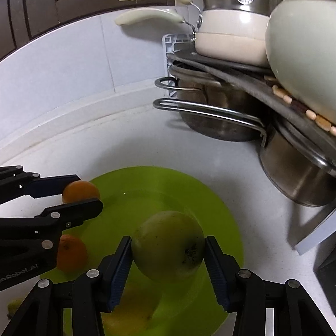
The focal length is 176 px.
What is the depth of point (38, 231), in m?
0.085
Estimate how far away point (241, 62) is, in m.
0.171
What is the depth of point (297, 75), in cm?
8.6
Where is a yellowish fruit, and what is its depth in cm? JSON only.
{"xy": [132, 312], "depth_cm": 10.1}
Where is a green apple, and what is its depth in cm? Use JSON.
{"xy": [168, 248], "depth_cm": 9.4}
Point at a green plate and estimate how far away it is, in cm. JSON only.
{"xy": [211, 202], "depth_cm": 18.6}
